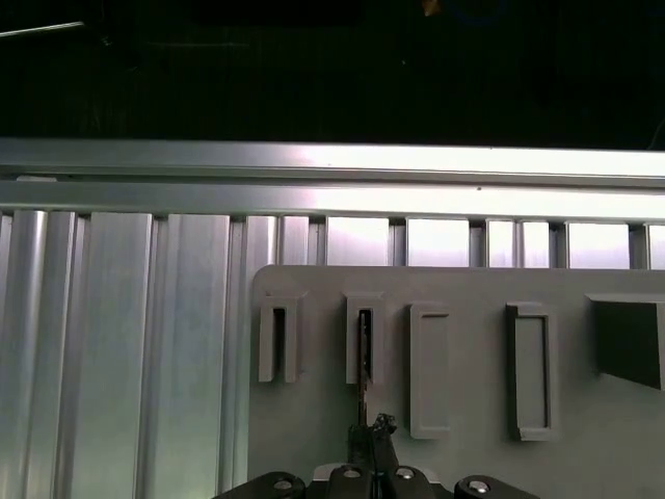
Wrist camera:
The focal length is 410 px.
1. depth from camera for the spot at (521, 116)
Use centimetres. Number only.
99.0
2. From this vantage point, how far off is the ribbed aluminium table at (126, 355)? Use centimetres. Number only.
19.8
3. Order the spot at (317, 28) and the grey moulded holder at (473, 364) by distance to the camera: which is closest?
grey moulded holder at (473, 364)
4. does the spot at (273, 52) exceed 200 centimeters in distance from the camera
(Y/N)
N
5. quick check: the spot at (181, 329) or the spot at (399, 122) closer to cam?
spot at (181, 329)
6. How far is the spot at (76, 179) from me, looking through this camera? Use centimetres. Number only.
20.2
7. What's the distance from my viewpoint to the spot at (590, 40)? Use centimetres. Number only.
100.8
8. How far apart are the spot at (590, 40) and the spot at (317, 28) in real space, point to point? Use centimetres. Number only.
67.6
